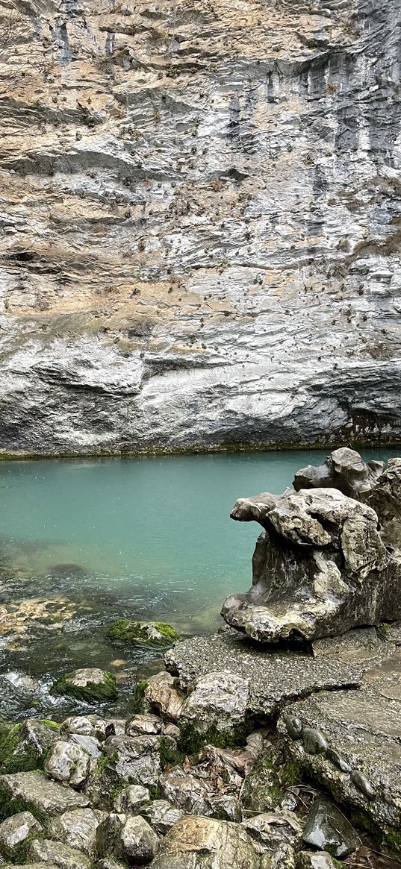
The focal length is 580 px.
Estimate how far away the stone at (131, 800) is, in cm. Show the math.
Endpoints: (113, 810), (148, 789)
Real size: about 31.8 cm
Size in pixels = sqrt((148 - 113)^2 + (810 - 789)^2) = 41 px
Depth = focal length * real size / size in pixels = 580 * 31.8 / 41 = 449.9 cm
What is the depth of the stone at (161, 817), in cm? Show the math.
Endpoints: (144, 805), (169, 830)
Real size: about 25.9 cm
Size in pixels = sqrt((169 - 144)^2 + (830 - 805)^2) = 35 px
Depth = focal length * real size / size in pixels = 580 * 25.9 / 35 = 429.2 cm
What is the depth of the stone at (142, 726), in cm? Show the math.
Endpoints: (125, 724), (163, 724)
Real size: about 37.2 cm
Size in pixels = 163 - 125 = 38 px
Depth = focal length * real size / size in pixels = 580 * 37.2 / 38 = 567.8 cm
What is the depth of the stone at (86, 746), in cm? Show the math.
Endpoints: (70, 734), (99, 757)
Real size: about 35.6 cm
Size in pixels = sqrt((99 - 70)^2 + (757 - 734)^2) = 37 px
Depth = focal length * real size / size in pixels = 580 * 35.6 / 37 = 558.1 cm
